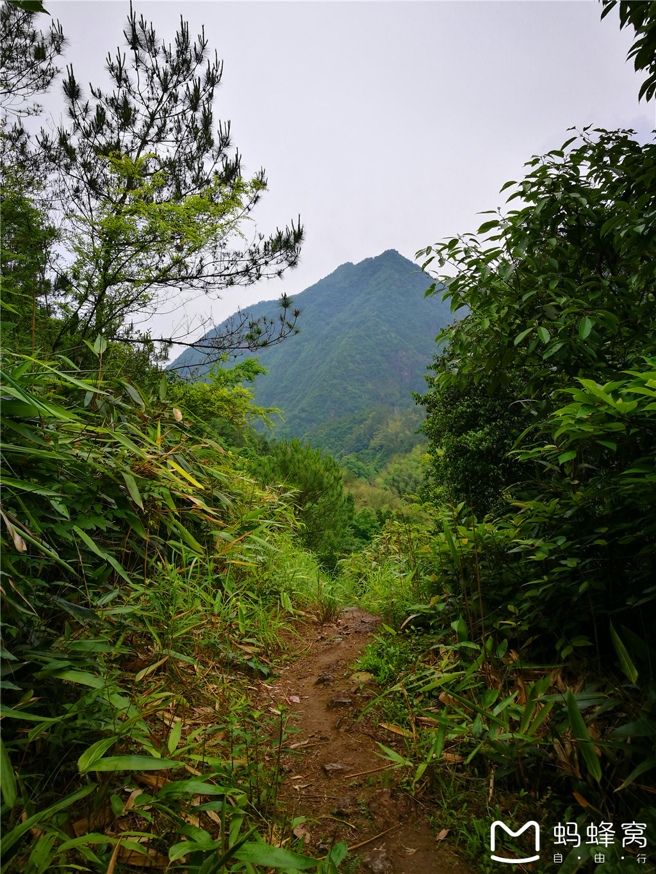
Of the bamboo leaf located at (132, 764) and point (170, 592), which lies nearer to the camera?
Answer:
The bamboo leaf located at (132, 764), by the look of it.
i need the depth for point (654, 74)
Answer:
About 149.7cm.
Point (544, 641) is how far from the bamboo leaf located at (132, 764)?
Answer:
They're about 116.8cm apart.
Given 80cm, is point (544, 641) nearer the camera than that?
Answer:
no
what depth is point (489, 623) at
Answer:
I'd say 157.2cm.
